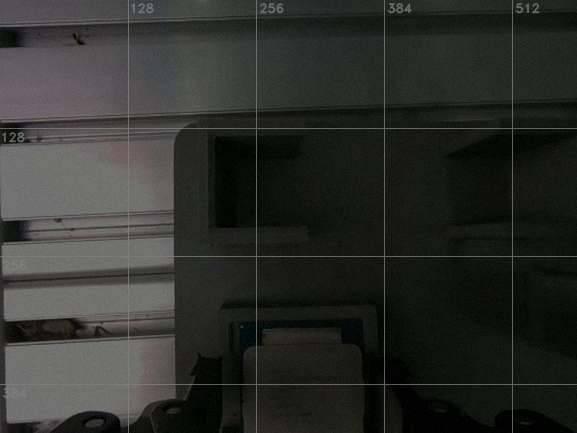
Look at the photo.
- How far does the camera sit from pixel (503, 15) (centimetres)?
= 19
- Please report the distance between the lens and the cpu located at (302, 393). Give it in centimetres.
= 15
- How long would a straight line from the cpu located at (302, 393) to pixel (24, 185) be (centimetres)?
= 14
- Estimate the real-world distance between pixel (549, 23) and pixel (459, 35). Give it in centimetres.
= 4
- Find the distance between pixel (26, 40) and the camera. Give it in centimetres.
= 17
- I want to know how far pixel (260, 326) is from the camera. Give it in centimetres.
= 15
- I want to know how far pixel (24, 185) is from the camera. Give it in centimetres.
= 17
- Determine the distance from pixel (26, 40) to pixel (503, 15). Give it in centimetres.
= 20
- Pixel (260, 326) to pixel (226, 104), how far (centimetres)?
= 9
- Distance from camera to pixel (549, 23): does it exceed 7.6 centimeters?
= Yes
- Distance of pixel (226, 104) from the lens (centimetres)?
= 17
